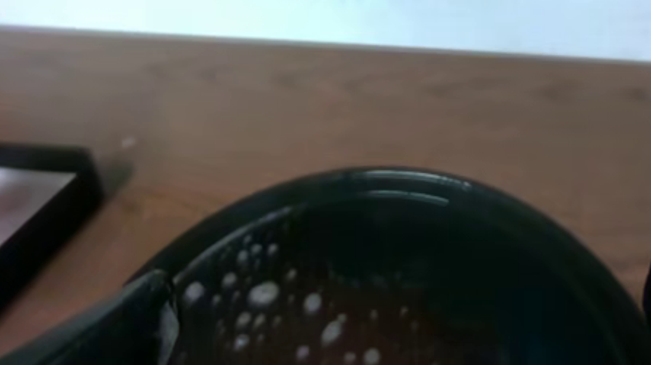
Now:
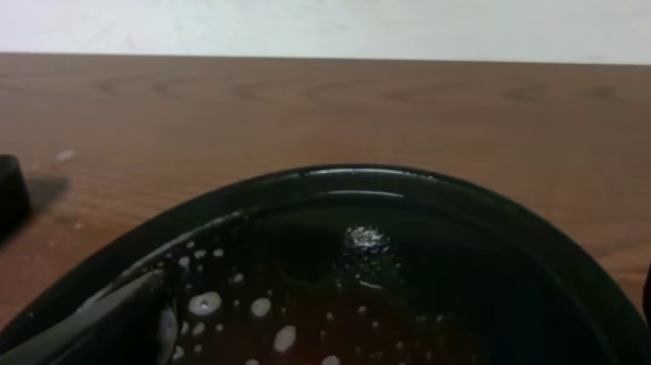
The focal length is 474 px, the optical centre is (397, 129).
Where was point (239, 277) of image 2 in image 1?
[293, 272]
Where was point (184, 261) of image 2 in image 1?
[242, 254]
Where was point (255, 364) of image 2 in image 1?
[306, 350]
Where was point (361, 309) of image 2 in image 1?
[403, 308]
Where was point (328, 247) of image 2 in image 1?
[370, 247]
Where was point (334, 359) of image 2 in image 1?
[375, 352]
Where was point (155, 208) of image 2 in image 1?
[212, 200]
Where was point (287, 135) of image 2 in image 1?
[329, 130]
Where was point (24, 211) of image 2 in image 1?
[97, 199]
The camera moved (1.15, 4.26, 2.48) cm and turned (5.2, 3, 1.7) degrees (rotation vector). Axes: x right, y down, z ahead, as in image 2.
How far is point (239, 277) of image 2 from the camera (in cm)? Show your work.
Match in image 1: (293, 272)
Lens distortion: small
Without the rotation = (293, 272) rotated by (-5.2, -3, -1.7) degrees = (268, 326)
Disparity in y = 326 − 277 = 49 px
Pixels from centre = 326 − 129 = 197 px
Depth = (focal length × move down − pixels from centre × move ahead) ÷ disparity = (474 × 4.26 − 197 × 2.48) ÷ 49 = (2019.24 − 488.56) ÷ 49 = 1530.68 ÷ 49 = 31.2 cm
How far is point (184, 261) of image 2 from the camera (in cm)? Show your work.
Match in image 1: (242, 254)
Lens distortion: small
Without the rotation = (242, 254) rotated by (-5.2, -3, -1.7) degrees = (214, 309)
Disparity in y = 309 − 261 = 48 px
Pixels from centre = 309 − 129 = 180 px
Depth = (focal length × move down − pixels from centre × move ahead) ÷ disparity = (474 × 4.26 − 180 × 2.48) ÷ 48 = (2019.24 − 446.4) ÷ 48 = 1572.84 ÷ 48 = 32.8 cm
